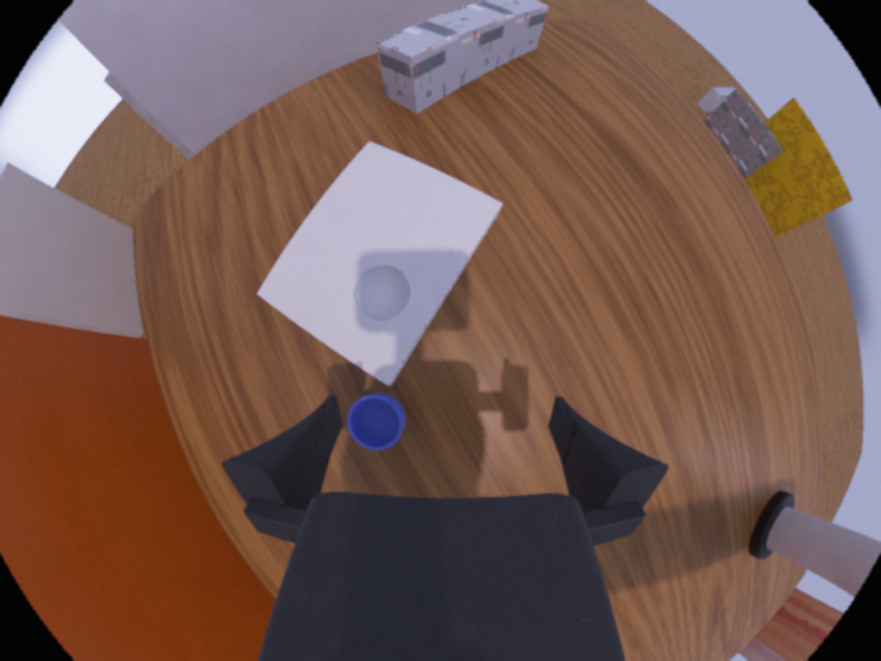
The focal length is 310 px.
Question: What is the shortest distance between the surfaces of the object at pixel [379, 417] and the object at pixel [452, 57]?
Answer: 22.0 cm

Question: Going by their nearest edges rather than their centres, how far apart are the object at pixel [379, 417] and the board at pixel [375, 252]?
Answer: 0.6 cm

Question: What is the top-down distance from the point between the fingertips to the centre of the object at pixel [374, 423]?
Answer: 4.3 cm

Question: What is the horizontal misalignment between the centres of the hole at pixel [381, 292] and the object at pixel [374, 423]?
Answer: 7.7 cm

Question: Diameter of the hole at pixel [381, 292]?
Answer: 3.5 cm

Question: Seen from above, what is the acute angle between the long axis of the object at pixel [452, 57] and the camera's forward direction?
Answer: 45 degrees

